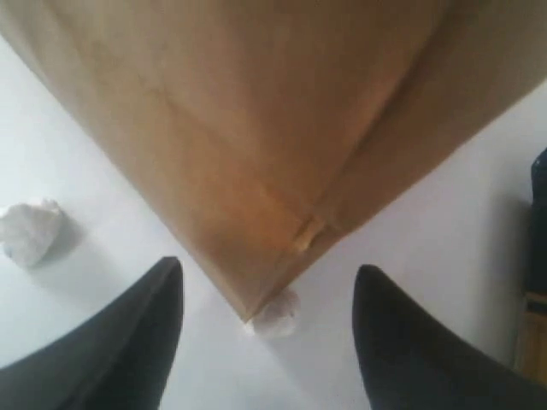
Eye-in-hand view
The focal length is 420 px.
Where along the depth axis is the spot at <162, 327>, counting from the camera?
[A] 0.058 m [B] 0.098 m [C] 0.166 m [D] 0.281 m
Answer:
[B]
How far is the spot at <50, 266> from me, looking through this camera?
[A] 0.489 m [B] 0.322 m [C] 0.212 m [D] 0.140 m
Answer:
[D]
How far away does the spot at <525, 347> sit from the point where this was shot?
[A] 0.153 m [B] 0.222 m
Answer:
[A]
